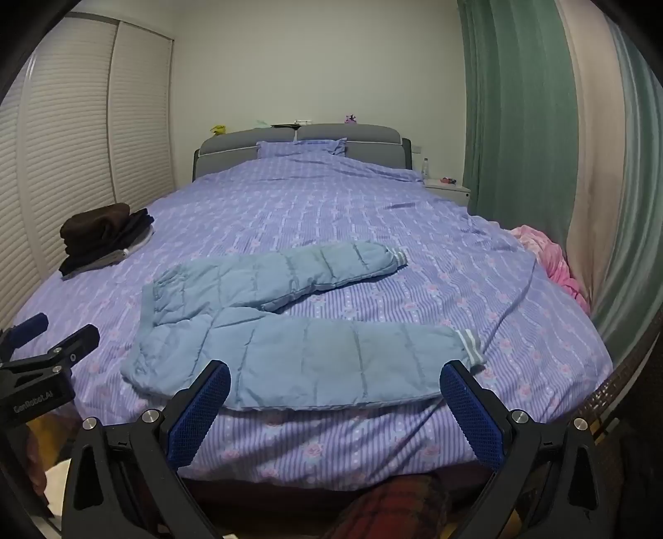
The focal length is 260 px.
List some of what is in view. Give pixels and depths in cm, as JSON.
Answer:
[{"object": "pink cloth", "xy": [551, 257], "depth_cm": 89.8}]

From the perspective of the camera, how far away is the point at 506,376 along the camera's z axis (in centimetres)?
28.6

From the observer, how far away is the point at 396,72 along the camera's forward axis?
167.1cm

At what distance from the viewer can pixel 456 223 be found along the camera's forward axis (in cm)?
76.1

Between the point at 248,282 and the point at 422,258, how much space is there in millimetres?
372

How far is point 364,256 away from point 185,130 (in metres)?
2.61

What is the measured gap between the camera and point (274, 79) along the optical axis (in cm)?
173.7

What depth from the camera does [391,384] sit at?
10.71 inches

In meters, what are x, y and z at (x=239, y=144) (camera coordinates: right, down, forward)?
(-0.818, -1.206, 1.845)

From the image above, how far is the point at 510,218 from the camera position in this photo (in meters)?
1.40

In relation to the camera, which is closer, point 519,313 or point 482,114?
point 519,313

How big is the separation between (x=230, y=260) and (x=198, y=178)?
1.79m

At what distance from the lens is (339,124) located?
6.111 feet

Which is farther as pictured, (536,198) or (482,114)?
(482,114)

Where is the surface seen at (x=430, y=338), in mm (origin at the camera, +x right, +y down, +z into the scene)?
(128, 70, 317)

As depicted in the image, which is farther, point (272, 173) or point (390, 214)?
point (272, 173)

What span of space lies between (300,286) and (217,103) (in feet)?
8.15

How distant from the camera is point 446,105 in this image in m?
1.78
